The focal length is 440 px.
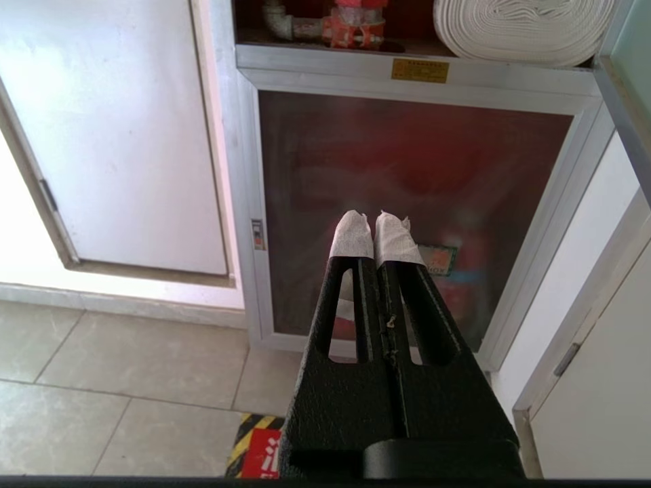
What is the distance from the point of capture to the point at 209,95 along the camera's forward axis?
3.344 feet

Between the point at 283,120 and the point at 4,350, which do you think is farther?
the point at 4,350

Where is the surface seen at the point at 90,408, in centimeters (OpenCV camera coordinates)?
(-66.8, 46.8, 124.5)

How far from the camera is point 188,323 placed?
1.495 m

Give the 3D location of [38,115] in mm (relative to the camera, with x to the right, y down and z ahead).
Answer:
(-723, -324, 1107)

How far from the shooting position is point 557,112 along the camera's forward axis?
2.386 ft

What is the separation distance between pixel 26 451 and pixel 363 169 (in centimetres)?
114.2

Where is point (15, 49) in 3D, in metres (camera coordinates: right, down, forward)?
(-0.711, -0.445, 1.005)

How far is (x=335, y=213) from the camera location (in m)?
0.930

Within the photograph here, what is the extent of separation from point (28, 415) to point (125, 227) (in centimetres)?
58.6

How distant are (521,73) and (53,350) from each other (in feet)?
4.908

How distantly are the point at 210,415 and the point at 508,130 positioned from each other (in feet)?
3.484

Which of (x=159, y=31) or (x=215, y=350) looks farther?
(x=215, y=350)

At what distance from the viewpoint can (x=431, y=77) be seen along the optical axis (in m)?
0.720

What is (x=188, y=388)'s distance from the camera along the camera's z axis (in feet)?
4.309

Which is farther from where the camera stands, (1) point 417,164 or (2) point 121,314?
(2) point 121,314

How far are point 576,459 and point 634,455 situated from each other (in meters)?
0.187

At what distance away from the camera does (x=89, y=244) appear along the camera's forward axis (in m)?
1.382

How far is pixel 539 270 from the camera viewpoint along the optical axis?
0.946m

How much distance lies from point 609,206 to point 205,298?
3.773ft

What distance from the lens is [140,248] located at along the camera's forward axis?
1365 millimetres
